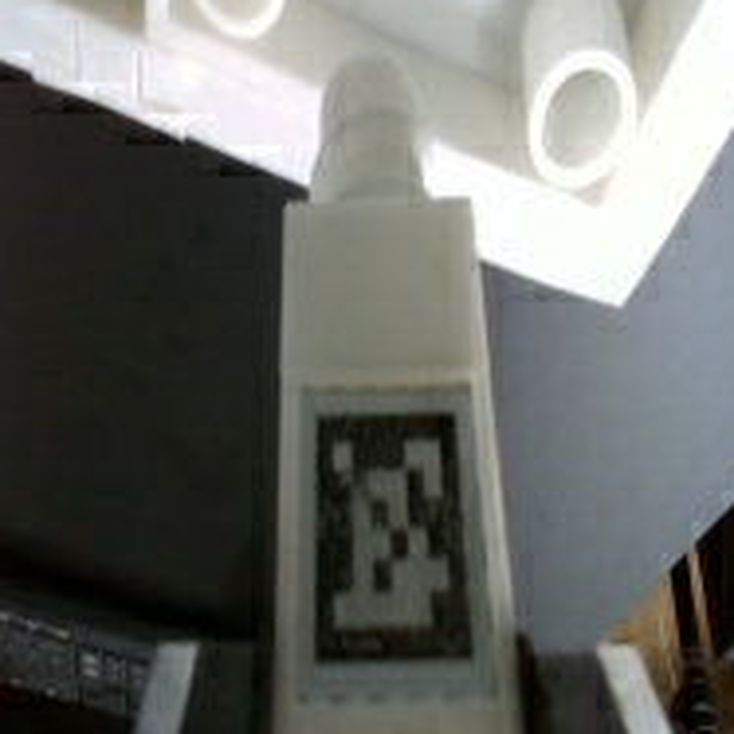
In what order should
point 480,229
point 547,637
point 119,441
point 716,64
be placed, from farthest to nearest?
1. point 547,637
2. point 119,441
3. point 480,229
4. point 716,64

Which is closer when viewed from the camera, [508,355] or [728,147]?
[728,147]

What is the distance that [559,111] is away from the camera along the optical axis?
0.215 m

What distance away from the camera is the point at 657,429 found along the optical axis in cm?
33.4

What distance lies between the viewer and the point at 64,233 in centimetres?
28.2

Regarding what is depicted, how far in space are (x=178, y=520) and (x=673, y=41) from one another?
0.326 meters

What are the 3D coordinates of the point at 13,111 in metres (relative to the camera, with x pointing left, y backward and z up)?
(0.144, -0.250, 0.059)

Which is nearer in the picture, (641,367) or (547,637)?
(641,367)

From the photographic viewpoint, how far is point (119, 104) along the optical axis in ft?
0.693

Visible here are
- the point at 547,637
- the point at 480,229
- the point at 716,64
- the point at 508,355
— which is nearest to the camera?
the point at 716,64

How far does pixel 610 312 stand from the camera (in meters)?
0.291

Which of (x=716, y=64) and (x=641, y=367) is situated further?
(x=641, y=367)

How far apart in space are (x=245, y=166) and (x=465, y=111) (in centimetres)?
9.4

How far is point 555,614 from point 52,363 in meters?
0.338

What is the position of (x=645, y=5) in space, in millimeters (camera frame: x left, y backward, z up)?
(-93, -210, 68)

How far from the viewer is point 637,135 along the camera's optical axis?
0.673 feet

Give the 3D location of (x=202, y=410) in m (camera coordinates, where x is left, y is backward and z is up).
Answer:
(0.092, -0.345, -0.014)

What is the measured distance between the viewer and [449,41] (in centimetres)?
22.2

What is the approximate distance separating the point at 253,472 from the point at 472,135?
0.678 ft

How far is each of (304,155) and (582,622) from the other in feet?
1.065

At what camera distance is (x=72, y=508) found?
0.407m

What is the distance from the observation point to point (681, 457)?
0.345 m

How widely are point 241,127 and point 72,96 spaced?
8.2 cm
